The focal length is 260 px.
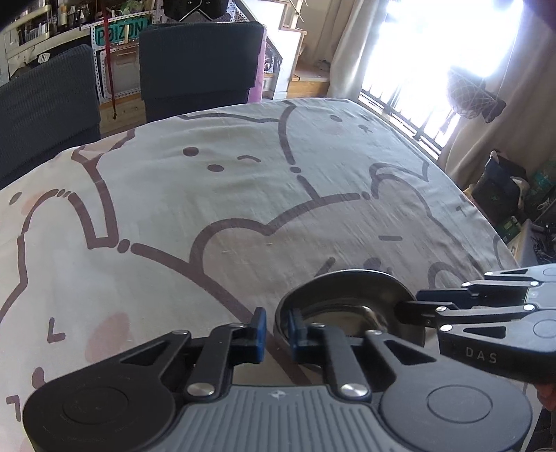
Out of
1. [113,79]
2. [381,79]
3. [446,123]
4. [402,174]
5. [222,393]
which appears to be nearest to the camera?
[222,393]

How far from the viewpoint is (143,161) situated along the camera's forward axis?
0.891ft

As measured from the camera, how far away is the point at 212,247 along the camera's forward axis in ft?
0.75

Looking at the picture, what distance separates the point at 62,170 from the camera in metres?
0.24

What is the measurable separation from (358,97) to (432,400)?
9.553ft

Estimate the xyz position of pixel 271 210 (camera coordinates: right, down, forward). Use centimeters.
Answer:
(-0.6, -4.4, 26.7)

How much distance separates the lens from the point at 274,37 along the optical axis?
1504mm

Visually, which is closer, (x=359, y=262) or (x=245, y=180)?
(x=359, y=262)

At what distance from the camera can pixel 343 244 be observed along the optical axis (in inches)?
10.29

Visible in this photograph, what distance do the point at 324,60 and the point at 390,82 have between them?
2.563 feet

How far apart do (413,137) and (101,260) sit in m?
2.65

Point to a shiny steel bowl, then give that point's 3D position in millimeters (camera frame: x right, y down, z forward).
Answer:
(351, 296), at (59, 34, 199)

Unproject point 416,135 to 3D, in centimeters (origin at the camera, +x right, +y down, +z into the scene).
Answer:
(134.6, -114.3, 204.9)

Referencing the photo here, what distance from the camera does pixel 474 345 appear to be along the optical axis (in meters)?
0.10

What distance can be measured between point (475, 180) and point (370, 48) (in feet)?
5.32

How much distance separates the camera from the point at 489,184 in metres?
1.26

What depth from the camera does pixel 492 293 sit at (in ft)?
0.47

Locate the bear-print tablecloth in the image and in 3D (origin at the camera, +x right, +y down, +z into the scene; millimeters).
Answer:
(243, 195), at (-35, -63, 271)

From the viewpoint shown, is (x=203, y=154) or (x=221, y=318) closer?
(x=221, y=318)
